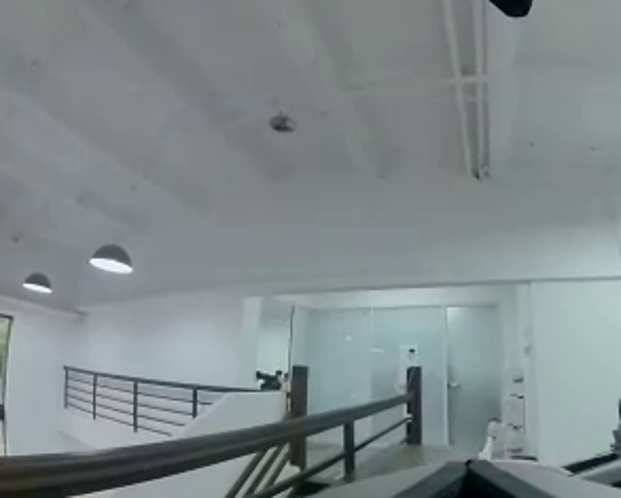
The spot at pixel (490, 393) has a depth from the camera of 3.7 meters.
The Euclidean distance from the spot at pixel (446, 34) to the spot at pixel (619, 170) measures 2.4 meters.
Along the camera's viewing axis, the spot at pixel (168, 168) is 4.5 meters out.
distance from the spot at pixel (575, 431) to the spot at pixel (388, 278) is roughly 2.4 meters
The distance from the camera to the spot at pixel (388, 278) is 3.3 meters.
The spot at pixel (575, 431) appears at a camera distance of 1.9 meters.
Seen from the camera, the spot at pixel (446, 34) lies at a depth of 2.1 meters.
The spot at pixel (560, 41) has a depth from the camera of 1.7 meters.
